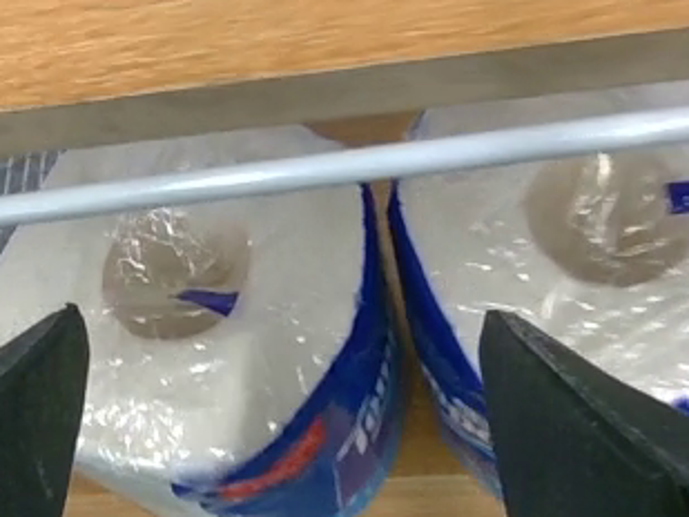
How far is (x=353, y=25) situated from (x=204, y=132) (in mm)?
20

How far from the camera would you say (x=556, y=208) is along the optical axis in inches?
8.50

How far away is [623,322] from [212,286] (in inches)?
3.87

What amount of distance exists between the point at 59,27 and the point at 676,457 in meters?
0.078

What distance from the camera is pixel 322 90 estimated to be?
0.087m

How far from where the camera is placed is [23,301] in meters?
0.223

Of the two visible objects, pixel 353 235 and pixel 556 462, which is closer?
pixel 556 462

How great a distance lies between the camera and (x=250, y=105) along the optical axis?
0.089 metres

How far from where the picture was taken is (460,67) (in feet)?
0.277

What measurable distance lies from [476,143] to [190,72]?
0.030 meters

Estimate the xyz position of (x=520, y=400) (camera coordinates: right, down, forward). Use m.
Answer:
(0.025, 0.020, 0.128)

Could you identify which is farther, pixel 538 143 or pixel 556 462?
pixel 556 462

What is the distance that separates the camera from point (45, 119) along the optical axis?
0.298ft

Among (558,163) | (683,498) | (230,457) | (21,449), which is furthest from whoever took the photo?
(558,163)

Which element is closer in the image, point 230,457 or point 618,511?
point 618,511

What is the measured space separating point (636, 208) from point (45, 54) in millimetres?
156

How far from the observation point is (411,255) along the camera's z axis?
0.217 meters

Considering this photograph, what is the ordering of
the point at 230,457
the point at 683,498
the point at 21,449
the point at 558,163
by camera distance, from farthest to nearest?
the point at 558,163 > the point at 230,457 > the point at 21,449 > the point at 683,498

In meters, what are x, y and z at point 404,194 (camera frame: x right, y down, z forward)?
(0.015, -0.016, 0.223)

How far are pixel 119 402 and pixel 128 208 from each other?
0.120m

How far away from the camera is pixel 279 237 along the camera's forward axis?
220mm

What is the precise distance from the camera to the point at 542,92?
0.288 ft

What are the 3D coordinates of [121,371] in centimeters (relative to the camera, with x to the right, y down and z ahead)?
(-5.4, 2.7, 21.0)
